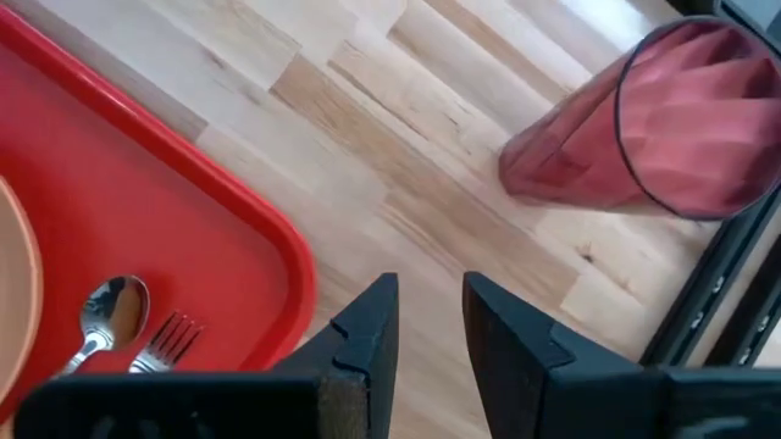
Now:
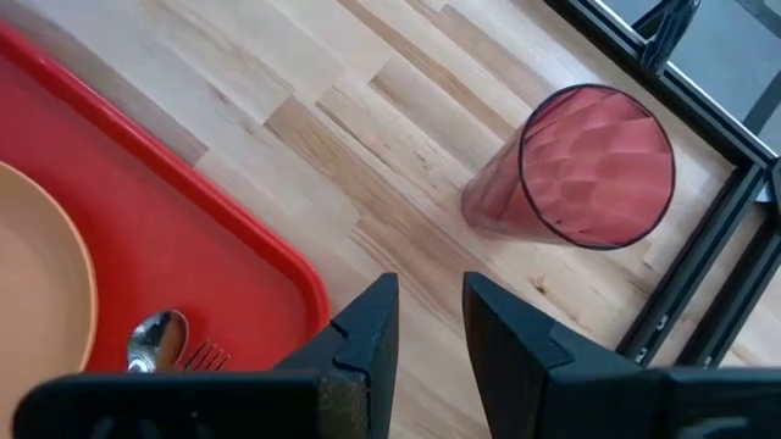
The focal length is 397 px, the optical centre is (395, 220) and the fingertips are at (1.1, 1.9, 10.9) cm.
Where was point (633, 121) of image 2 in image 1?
[747, 60]
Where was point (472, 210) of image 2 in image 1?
[514, 176]
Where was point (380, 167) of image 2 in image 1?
[407, 134]
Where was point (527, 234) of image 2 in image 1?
[589, 202]
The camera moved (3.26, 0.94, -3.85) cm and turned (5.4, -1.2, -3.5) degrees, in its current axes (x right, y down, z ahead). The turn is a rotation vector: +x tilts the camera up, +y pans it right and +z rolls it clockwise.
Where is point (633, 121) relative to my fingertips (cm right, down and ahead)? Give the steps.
Match in image 1: (747, 60)
Lens distortion: small
Corrected for the turn = (747, 60) rotated by (-5.4, 1.2, 3.5) degrees = (759, 121)
Shift in x = 759 - 633 = 126 px
Pixels from centre = 759 - 395 = 364 px
Depth = (focal length * move right - pixels from centre * move ahead) / shift = (397 * 3.26 - 364 * (-3.85)) / 126 = (1294.22 - (-1401.4)) / 126 = 2695.62 / 126 = 21.4 cm
Right of the camera ≈ 13.0 cm
Down from the camera ≈ -5.4 cm
Offset = (right, down, depth) - fingertips = (13.0, -5.4, 21.4) - (1.1, 1.9, 10.9) = (11.9, -7.3, 10.5) cm
Would closing now pinch that exact spot? no
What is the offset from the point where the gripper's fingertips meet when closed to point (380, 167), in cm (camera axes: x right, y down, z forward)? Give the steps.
Match in image 1: (407, 134)
Lens distortion: small
Corrected for the turn = (407, 134) rotated by (-5.4, 1.2, 3.5) degrees = (419, 174)
Shift in x = 419 - 380 = 39 px
Pixels from centre = 419 - 395 = 24 px
Depth = (focal length * move right - pixels from centre * move ahead) / shift = (397 * 3.26 - 24 * (-3.85)) / 39 = (1294.22 - (-92.4)) / 39 = 1386.62 / 39 = 35.6 cm
Right of the camera = (x - centre x) * depth / focal length = (380 - 395) * 35.6 / 397 = -1.3 cm
Down from the camera = (y - centre y) * depth / focal length = (167 - 220) * 35.6 / 397 = -4.8 cm
Offset = (right, down, depth) - fingertips = (-1.3, -4.8, 35.6) - (1.1, 1.9, 10.9) = (-2.4, -6.7, 24.7) cm
Would closing now pinch that exact spot? no
